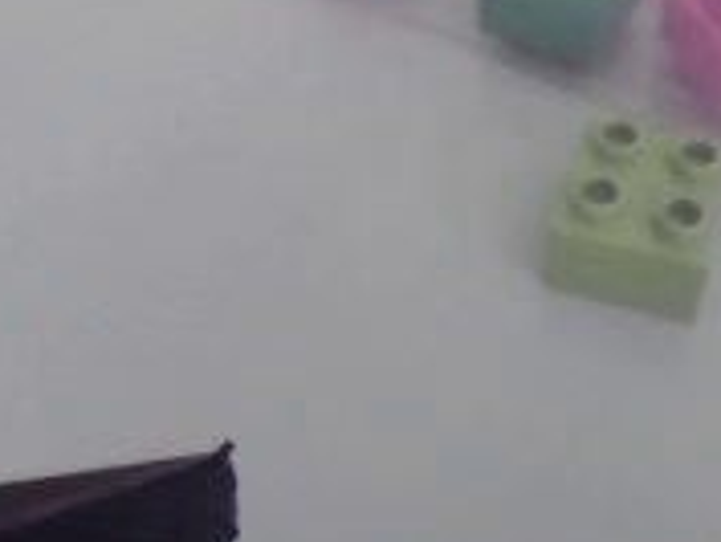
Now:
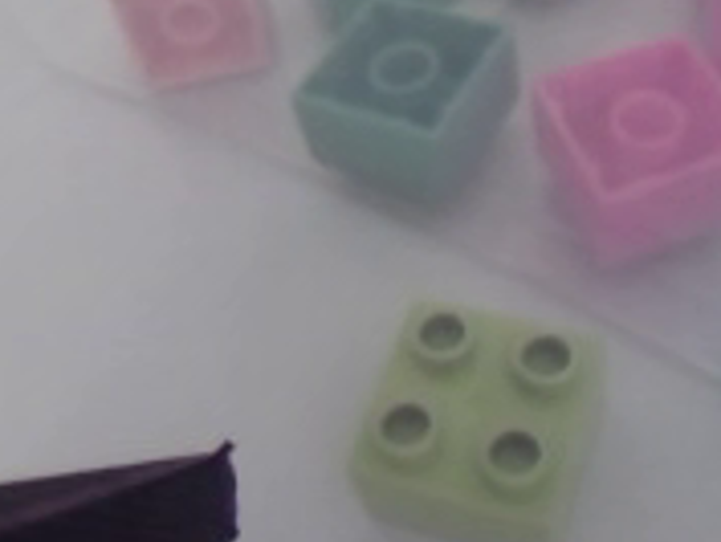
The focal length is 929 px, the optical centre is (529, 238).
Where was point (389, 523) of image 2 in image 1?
[561, 289]
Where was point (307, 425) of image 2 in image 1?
[486, 220]
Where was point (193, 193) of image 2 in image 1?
[365, 54]
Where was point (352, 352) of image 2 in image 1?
[519, 169]
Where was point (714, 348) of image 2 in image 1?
out of view
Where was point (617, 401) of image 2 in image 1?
out of view
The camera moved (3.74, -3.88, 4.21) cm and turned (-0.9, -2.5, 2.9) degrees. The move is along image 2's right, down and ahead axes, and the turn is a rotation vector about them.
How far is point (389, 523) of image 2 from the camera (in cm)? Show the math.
Same point in image 1: (561, 289)
Lens distortion: too large to triangulate
Depth by eye ≈ 14.2 cm
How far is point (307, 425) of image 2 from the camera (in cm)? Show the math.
Same point in image 1: (486, 220)
Lens distortion: too large to triangulate
Depth by eye ≈ 15.3 cm
